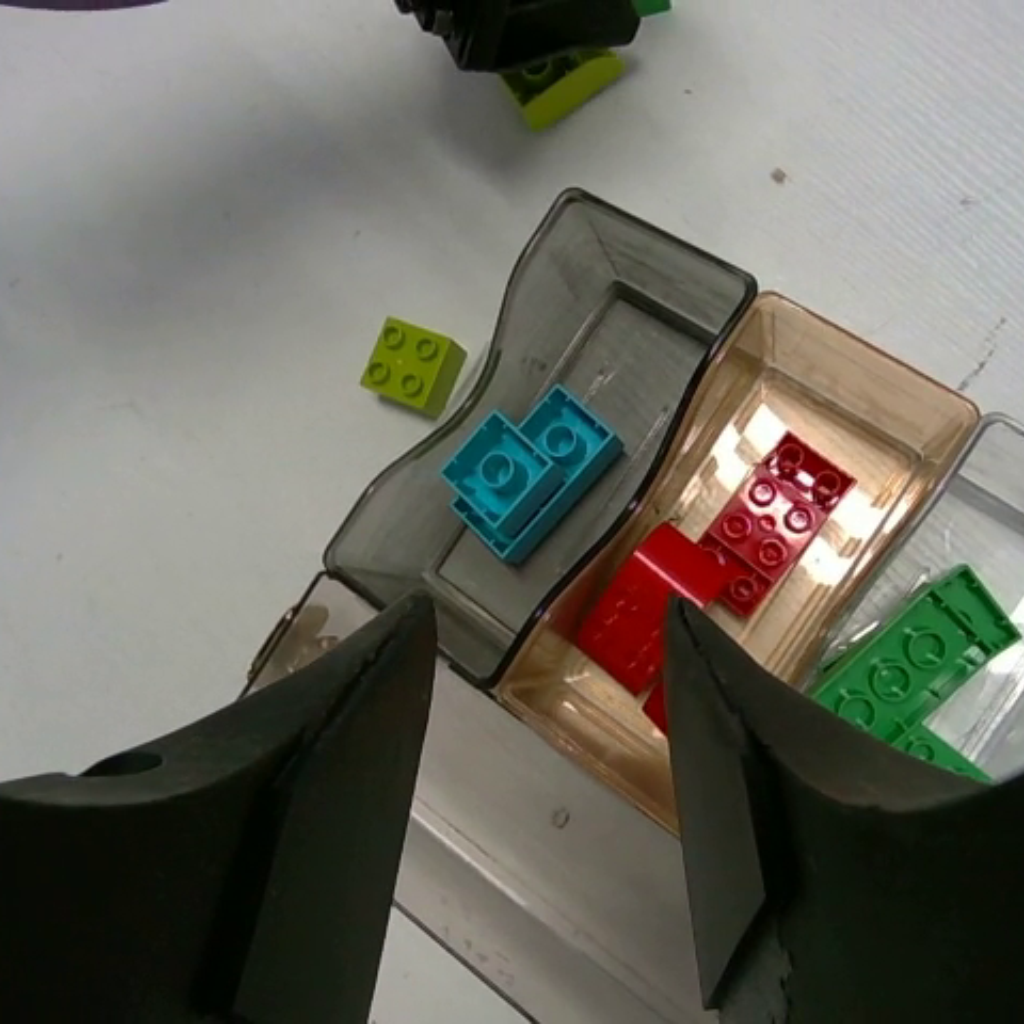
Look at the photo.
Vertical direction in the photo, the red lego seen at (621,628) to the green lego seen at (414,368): up.
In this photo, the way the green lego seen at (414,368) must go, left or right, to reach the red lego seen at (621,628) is right.
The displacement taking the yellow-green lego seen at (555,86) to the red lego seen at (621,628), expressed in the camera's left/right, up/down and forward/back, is 1.0 in right, 8.6 in down and 1.7 in back.
